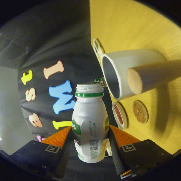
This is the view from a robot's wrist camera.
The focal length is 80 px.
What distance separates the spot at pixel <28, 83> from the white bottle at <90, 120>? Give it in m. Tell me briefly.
The spot at pixel <28, 83> and the white bottle at <90, 120> are 0.934 meters apart.
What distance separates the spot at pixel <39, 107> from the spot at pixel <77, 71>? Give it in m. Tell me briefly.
The spot at pixel <39, 107> and the spot at pixel <77, 71> are 0.580 meters apart.
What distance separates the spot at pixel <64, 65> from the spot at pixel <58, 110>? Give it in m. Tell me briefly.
The spot at pixel <64, 65> and the spot at pixel <58, 110> are 0.487 meters apart.
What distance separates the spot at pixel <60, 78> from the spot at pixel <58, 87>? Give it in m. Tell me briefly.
The spot at pixel <60, 78> and the spot at pixel <58, 87> are 0.100 meters apart.
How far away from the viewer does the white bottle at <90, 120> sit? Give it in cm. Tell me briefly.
The distance from the camera to the white bottle at <90, 120> is 9.3 centimeters.
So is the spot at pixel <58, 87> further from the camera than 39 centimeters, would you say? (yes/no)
yes
